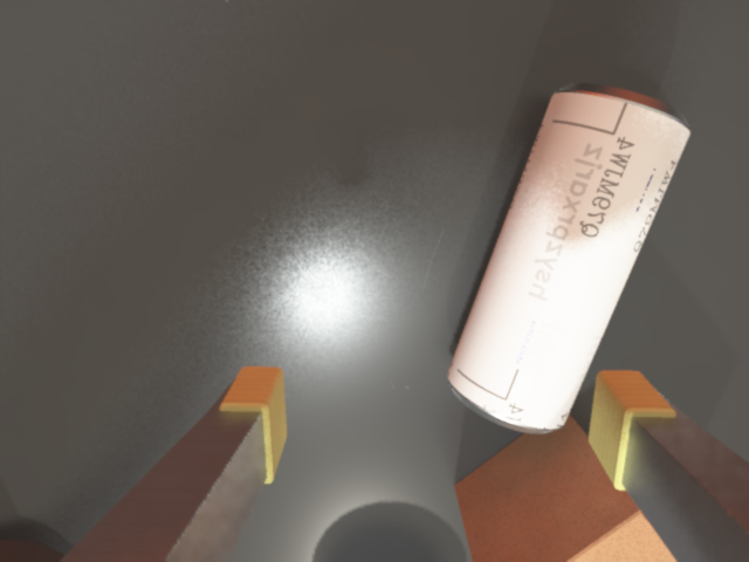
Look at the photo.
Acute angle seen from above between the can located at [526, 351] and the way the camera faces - 19 degrees
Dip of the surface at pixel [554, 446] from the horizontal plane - 90 degrees
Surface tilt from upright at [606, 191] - 82 degrees
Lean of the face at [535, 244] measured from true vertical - 46 degrees
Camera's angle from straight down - 13 degrees
